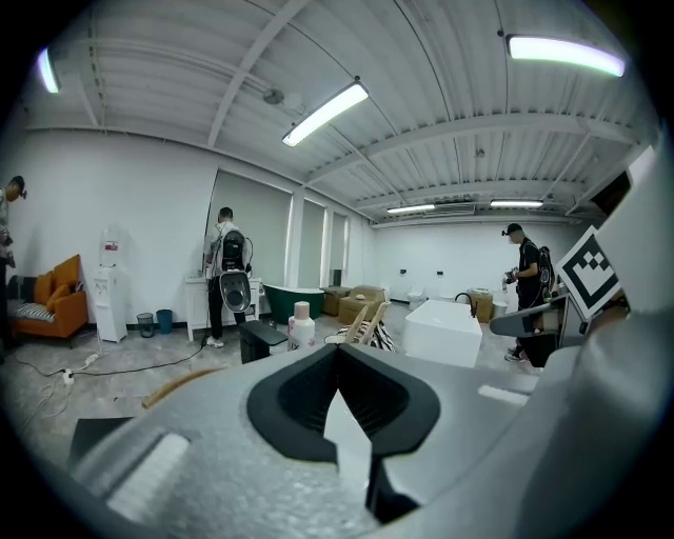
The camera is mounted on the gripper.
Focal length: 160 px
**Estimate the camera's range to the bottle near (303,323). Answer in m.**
0.302m

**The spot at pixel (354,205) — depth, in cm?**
437.6cm

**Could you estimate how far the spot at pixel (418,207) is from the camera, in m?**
3.425m

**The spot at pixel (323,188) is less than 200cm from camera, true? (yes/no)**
No

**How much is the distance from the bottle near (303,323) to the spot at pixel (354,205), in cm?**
452.5cm

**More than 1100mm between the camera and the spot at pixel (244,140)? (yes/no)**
Yes

